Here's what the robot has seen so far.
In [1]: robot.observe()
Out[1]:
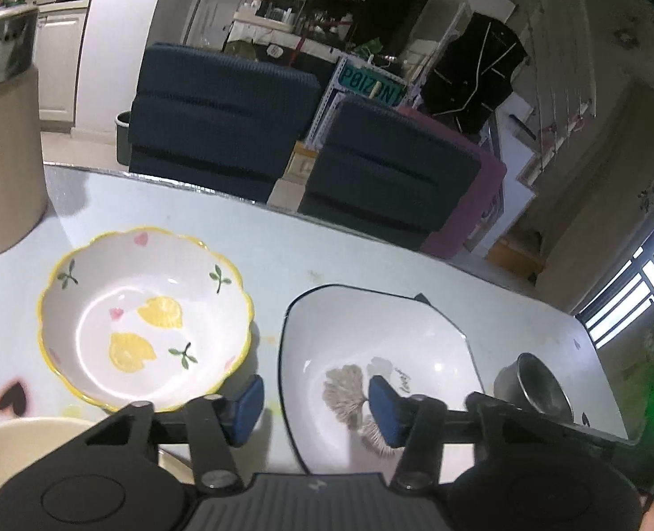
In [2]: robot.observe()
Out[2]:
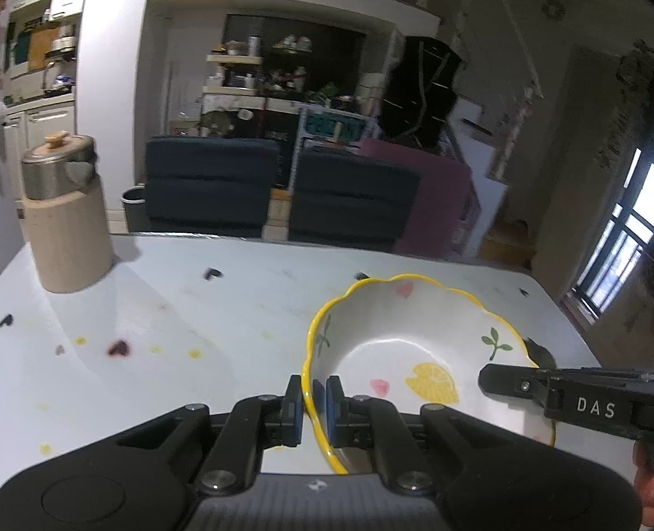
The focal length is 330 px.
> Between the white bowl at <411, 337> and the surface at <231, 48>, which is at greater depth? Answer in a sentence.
The more distant is the surface at <231, 48>.
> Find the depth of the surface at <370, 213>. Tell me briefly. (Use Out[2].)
Maybe 0.980 m.
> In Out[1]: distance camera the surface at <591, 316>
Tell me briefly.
Approximately 1.955 m.
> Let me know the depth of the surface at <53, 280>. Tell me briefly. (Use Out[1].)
Estimated at 0.163 m.
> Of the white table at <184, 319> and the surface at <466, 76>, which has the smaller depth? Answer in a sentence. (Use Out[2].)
The nearer one is the white table at <184, 319>.
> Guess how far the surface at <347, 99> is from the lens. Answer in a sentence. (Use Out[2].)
I'd estimate 1.860 m.
